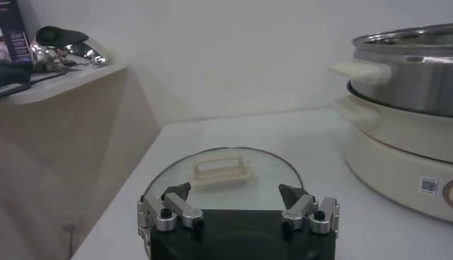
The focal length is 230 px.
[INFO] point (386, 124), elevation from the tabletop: 12.4 cm
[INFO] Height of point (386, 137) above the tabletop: 10.5 cm
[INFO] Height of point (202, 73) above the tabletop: 14.3 cm
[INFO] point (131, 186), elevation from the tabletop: 0.0 cm
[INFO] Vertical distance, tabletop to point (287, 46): 18.6 cm
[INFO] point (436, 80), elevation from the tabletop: 18.9 cm
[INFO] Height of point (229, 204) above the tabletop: 0.0 cm
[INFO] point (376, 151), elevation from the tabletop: 7.6 cm
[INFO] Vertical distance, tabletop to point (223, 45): 21.2 cm
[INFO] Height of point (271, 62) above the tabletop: 14.9 cm
